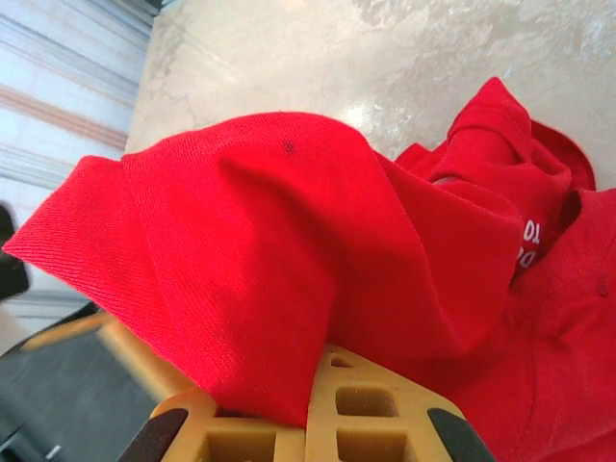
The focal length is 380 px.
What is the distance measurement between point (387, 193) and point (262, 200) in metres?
0.03

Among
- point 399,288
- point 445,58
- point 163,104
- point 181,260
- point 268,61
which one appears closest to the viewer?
point 181,260

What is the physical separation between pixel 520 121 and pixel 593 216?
63mm

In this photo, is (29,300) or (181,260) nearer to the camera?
(181,260)

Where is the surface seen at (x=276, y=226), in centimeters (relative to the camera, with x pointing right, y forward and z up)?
(-0.5, 6.9, 0.0)

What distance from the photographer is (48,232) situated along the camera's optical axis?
0.229ft

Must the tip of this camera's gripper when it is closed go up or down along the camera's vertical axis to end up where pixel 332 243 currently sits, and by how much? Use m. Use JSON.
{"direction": "up", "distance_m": 0.031}

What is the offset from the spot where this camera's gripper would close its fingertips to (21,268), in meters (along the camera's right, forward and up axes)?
(-0.129, 0.076, 0.016)

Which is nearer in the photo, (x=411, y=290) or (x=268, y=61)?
(x=411, y=290)

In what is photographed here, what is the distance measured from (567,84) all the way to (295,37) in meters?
0.29

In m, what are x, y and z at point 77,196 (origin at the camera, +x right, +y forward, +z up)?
(-0.044, 0.073, 0.006)

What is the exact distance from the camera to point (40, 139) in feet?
2.02

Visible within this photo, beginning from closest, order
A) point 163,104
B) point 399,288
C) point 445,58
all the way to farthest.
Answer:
point 399,288 < point 445,58 < point 163,104

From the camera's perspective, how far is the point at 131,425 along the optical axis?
0.11 meters

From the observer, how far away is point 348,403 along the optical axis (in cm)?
7.3

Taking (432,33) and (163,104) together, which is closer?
(432,33)

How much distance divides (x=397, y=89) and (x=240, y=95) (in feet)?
0.73

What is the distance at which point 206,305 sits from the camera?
6.2cm

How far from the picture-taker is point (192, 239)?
0.07 m

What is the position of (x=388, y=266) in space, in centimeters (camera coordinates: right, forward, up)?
(1.8, 8.1, -0.8)

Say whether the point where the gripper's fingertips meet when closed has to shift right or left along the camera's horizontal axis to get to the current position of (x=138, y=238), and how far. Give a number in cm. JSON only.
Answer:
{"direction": "left", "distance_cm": 3.2}

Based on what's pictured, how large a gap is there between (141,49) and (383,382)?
0.83 meters

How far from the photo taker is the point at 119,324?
10.8 centimetres

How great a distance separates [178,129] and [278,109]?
0.20m

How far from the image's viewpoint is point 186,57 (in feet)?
1.93

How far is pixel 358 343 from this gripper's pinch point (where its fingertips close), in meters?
0.01

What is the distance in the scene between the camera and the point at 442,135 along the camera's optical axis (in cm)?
30.0
